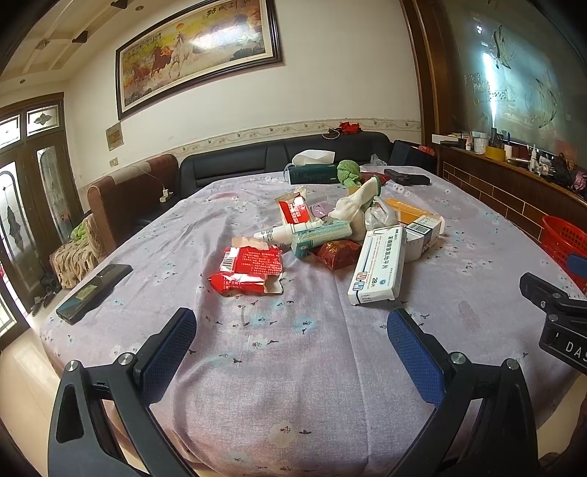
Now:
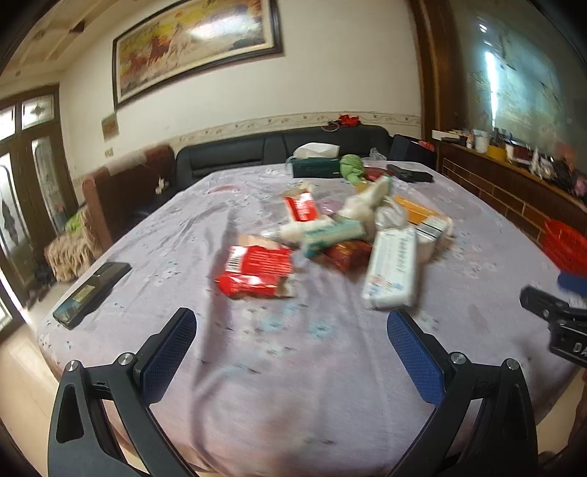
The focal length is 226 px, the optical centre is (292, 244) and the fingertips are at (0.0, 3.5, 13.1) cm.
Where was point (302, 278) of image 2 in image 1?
[291, 277]
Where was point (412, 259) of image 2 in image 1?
[398, 255]
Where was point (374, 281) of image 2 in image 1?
[360, 278]
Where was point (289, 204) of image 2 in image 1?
[282, 208]
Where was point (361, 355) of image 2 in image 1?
[343, 349]
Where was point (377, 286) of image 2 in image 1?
[363, 282]
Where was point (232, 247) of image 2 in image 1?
[227, 249]
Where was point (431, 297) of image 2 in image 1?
[420, 294]
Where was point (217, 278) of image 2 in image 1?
[210, 277]
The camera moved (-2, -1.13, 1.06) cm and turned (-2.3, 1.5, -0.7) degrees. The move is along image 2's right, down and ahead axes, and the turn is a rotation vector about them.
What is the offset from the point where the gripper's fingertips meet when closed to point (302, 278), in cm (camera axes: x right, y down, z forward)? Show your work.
Same point in image 1: (291, 277)
Lens distortion: small
Without the rotation = (291, 277) rotated by (2.3, -1.5, 0.7) degrees = (285, 268)
Disparity in x = 285 - 302 = -17 px
Pixels from centre = 285 - 292 = -7 px
Depth = (focal length * move right - pixels from centre * move ahead) / disparity = (226 * (-2) - (-7) * 1.06) / (-17) = (-452 - (-7.42)) / (-17) = -444.58 / (-17) = 26.2 cm
Right of the camera = (x - centre x) * depth / focal length = (302 - 292) * 26.2 / 226 = 1.2 cm
Down from the camera = (y - centre y) * depth / focal length = (278 - 244) * 26.2 / 226 = 3.9 cm
From the fingertips = (right, down, depth) - fingertips = (1.2, 3.9, 26.2) - (0.0, 3.5, 13.1) = (1.2, 0.4, 13.1) cm
Would closing now pinch that exact spot? no
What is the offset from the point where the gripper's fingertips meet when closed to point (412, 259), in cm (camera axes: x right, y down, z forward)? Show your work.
Same point in image 1: (398, 255)
Lens distortion: too large to triangulate
Depth ≈ 21.4 cm
Right of the camera ≈ 12.6 cm
Down from the camera ≈ 1.6 cm
From the fingertips = (right, down, depth) - fingertips = (12.6, 1.6, 21.4) - (0.0, 3.5, 13.1) = (12.6, -1.9, 8.3) cm
Would closing now pinch that exact spot? no
